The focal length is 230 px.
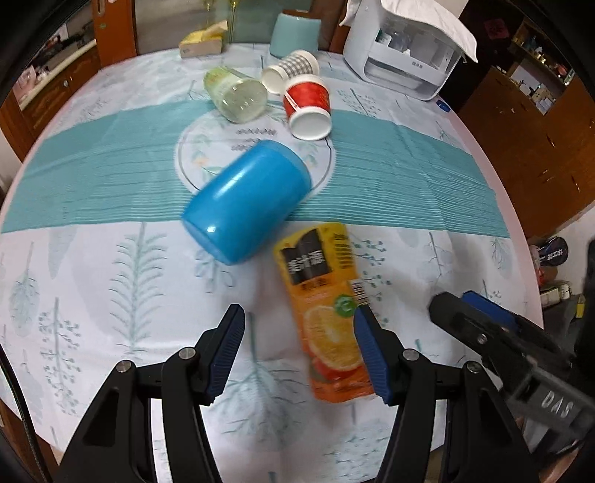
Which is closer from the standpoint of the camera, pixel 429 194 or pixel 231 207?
pixel 231 207

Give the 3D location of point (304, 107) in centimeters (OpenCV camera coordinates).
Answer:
(1.0, -16.9, 23.0)

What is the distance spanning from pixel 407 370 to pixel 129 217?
258 mm

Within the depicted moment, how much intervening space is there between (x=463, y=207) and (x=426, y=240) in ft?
0.455

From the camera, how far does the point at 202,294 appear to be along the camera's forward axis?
18.1cm

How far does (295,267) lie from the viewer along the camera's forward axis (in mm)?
160

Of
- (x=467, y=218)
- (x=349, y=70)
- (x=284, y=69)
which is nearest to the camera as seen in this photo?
(x=284, y=69)

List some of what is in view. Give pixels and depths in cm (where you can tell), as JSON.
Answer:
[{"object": "teal container", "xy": [295, 33]}, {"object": "striped paper cup", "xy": [290, 70], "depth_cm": 27.5}, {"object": "orange juice carton", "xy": [330, 316], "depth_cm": 14.4}, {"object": "red paper cup", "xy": [306, 106], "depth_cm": 23.1}, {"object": "glass jar", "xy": [235, 94]}, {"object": "blue plastic cup", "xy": [247, 202], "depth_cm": 16.3}]

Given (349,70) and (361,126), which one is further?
(349,70)

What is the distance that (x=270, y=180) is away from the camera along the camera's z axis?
0.172 metres

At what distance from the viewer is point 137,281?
171 mm

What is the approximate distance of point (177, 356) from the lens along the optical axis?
0.072 meters

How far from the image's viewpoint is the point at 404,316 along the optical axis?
0.684 ft

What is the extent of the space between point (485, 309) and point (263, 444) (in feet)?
0.694

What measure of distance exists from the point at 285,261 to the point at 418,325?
0.522ft

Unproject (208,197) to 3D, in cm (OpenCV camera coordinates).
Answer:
(-6.4, -4.0, 15.5)

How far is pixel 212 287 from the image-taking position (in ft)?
0.606

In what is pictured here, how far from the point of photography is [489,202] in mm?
335
